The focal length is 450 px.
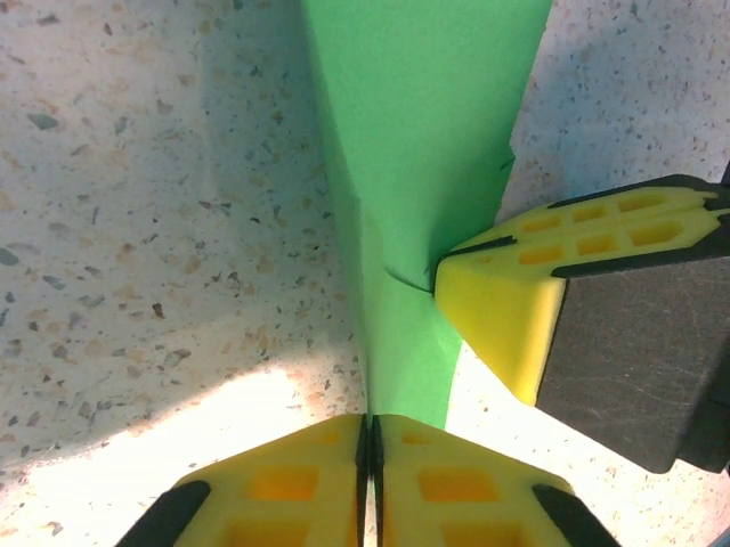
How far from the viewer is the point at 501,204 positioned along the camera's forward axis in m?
0.137

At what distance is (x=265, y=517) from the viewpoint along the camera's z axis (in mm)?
57

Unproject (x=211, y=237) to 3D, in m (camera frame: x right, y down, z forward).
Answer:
(-0.035, -0.008, 0.100)

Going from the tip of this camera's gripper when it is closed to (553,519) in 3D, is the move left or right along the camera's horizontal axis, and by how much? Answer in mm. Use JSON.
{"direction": "right", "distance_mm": 22}

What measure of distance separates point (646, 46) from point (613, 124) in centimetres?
3.0

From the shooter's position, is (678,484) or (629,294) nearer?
(629,294)

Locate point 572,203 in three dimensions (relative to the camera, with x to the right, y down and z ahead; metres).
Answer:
(0.060, -0.020, 0.127)

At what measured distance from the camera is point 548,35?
132mm

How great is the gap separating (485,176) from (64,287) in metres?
0.107

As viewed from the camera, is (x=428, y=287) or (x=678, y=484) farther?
(x=678, y=484)

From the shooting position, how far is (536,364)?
0.101 m

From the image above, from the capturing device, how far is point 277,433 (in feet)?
0.386

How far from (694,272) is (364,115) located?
7.7cm

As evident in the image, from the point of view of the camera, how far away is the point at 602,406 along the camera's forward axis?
100 millimetres

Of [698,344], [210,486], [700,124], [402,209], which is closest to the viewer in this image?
[210,486]

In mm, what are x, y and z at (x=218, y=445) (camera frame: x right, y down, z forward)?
(-37, 43, 111)

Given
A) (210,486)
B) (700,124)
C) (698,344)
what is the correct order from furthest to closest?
(700,124) > (698,344) > (210,486)

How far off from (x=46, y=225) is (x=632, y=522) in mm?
268

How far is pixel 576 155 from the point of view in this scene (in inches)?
5.82

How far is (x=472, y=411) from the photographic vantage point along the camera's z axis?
5.89 inches

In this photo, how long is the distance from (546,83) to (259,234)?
0.100 m

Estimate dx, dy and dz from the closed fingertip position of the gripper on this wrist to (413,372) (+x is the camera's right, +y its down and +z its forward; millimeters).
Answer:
(12, -6, 33)

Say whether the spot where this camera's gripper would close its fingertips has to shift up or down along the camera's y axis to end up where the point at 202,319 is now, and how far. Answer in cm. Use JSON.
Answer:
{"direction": "up", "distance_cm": 2.3}

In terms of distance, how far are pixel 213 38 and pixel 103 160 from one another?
0.112 ft

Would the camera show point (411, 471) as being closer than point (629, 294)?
Yes

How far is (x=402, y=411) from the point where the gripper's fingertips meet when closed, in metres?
0.035

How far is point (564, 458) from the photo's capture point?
0.587 feet
